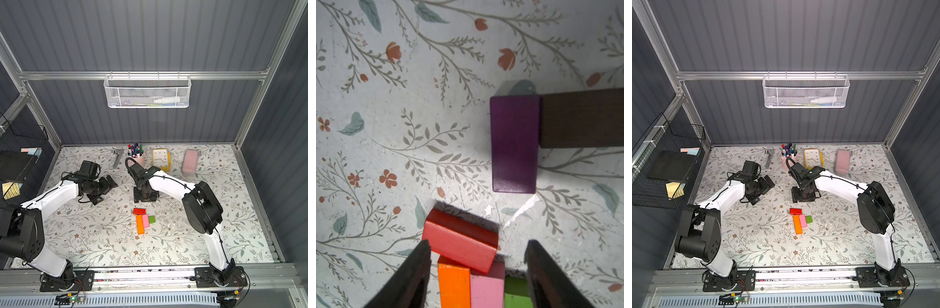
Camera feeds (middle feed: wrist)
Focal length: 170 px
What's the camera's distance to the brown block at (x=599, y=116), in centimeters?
8.8 centimeters.

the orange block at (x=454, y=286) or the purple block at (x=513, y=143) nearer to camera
The purple block is in front.

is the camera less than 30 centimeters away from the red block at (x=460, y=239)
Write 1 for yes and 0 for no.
1

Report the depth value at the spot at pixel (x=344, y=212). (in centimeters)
I'd say 18.0 centimeters.

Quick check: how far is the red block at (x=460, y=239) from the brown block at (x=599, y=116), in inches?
4.8 inches or so.

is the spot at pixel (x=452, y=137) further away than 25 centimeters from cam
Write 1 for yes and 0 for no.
0

